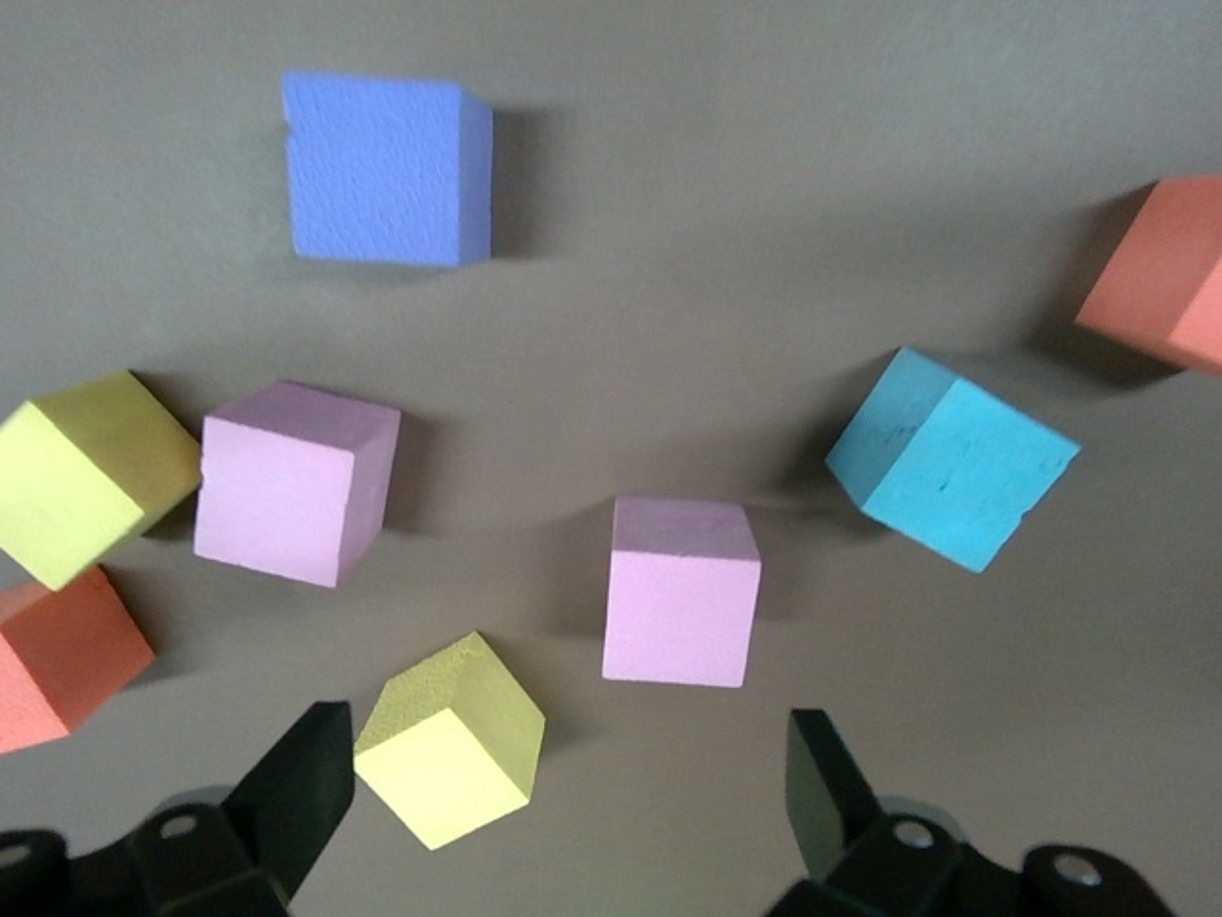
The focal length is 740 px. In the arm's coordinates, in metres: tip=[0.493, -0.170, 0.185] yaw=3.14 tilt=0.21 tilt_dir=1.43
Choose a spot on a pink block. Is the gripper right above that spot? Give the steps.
Pink block: at (684, 554)
Where the gripper would land: (605, 477)
Gap right in the picture ≈ 0.033 m
Gap up in the picture ≈ -0.013 m
Picture right, in the arm's axes = (cos(yaw), sin(yaw)) = (cos(3.14), sin(3.14)) = (-1.000, 0.002)
Picture up, in the arm's axes = (-sin(yaw), cos(yaw)) = (-0.002, -1.000)
Move = gap right · picture right + gap up · picture up = 0.033 · (-1.000, 0.002) + (-0.013) · (-0.002, -1.000) = (-0.033, 0.013) m
Target = tip + move = (0.493, -0.170) + (-0.033, 0.013) = (0.460, -0.157) m
Distance to move = √((-0.033)² + 0.013²) = 0.035 m
Lined up (within 0.02 m)? 0.035 ≥ 0.02, so no
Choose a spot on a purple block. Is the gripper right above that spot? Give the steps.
Purple block: at (298, 457)
Where the gripper would land: (605, 477)
Gap right in the picture ≈ -0.116 m
Gap up in the picture ≈ 0.030 m
Picture right, in the arm's axes = (cos(yaw), sin(yaw)) = (cos(3.14), sin(3.14)) = (-1.000, 0.002)
Picture up, in the arm's axes = (-sin(yaw), cos(yaw)) = (-0.002, -1.000)
Move = gap right · picture right + gap up · picture up = -0.116 · (-1.000, 0.002) + 0.030 · (-0.002, -1.000) = (0.116, -0.030) m
Target = tip + move = (0.493, -0.170) + (0.116, -0.030) = (0.609, -0.200) m
Distance to move = √(0.116² + (-0.030)²) = 0.120 m
Lined up (within 0.02 m)? 0.120 ≥ 0.02, so no
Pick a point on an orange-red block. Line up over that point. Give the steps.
Orange-red block: at (73, 648)
Where the gripper would land: (605, 477)
Gap right in the picture ≈ -0.251 m
Gap up in the picture ≈ -0.069 m
Picture right, in the arm's axes = (cos(yaw), sin(yaw)) = (cos(3.14), sin(3.14)) = (-1.000, 0.002)
Picture up, in the arm's axes = (-sin(yaw), cos(yaw)) = (-0.002, -1.000)
Move = gap right · picture right + gap up · picture up = -0.251 · (-1.000, 0.002) + (-0.069) · (-0.002, -1.000) = (0.251, 0.068) m
Target = tip + move = (0.493, -0.170) + (0.251, 0.068) = (0.744, -0.102) m
Distance to move = √(0.251² + 0.068²) = 0.260 m
Already lined up (within 0.02 m)? 0.260 ≥ 0.02, so no
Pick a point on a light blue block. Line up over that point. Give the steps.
Light blue block: at (936, 457)
Where the gripper would land: (605, 477)
Gap right in the picture ≈ 0.129 m
Gap up in the picture ≈ 0.025 m
Picture right, in the arm's axes = (cos(yaw), sin(yaw)) = (cos(3.14), sin(3.14)) = (-1.000, 0.002)
Picture up, in the arm's axes = (-sin(yaw), cos(yaw)) = (-0.002, -1.000)
Move = gap right · picture right + gap up · picture up = 0.129 · (-1.000, 0.002) + 0.025 · (-0.002, -1.000) = (-0.129, -0.025) m
Target = tip + move = (0.493, -0.170) + (-0.129, -0.025) = (0.364, -0.195) m
Distance to move = √((-0.129)² + (-0.025)²) = 0.131 m
Already lined up (within 0.02 m)? 0.131 ≥ 0.02, so no
